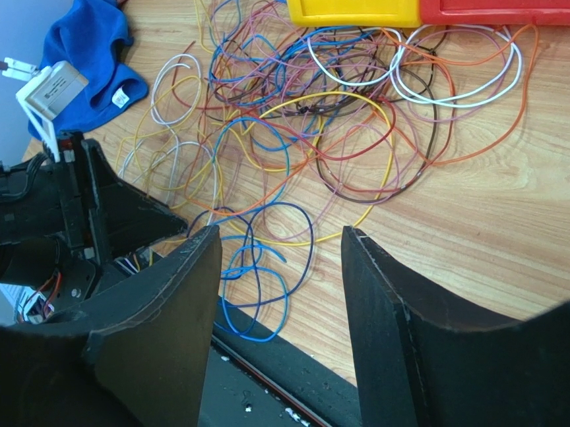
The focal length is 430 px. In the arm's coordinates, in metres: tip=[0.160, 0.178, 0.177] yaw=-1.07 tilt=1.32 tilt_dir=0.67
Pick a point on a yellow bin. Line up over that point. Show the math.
Yellow bin: pixel (369, 4)
Going straight down, the gripper lands at: (422, 295)
Error right in the picture ≈ 0.001 m
Error up in the picture ≈ 0.210 m
Picture right, in the arm's axes = (cos(yaw), sin(yaw)) = (cos(-1.07), sin(-1.07)) = (0.480, -0.877)
Picture up, in the arm's axes = (-sin(yaw), cos(yaw)) = (0.877, 0.480)
Move = error right × picture right + error up × picture up = 0.001 × (0.480, -0.877) + 0.210 × (0.877, 0.480) = (0.185, 0.100) m
Goal = tip + move = (0.160, 0.178) + (0.185, 0.100) = (0.345, 0.278) m
Distance to move = √(0.185² + 0.100²) = 0.210 m
Already lined up (within 0.02 m)? 0.210 ≥ 0.02, so no
